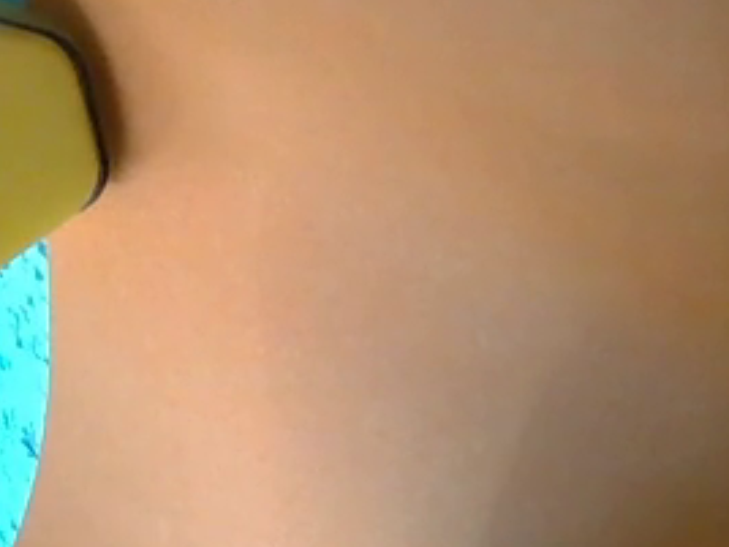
The distance from the camera to point 471,458 is 7.9 centimeters.
Point 297,423 lies at roughly 9.5 centimeters from the camera.
Point 77,28 is more remote from the camera than point 395,249 by 2.4 centimeters.
Of point 118,504 and point 335,213, the shallower in depth is point 335,213.
By my estimate, point 208,246 is 9.8 centimeters from the camera.
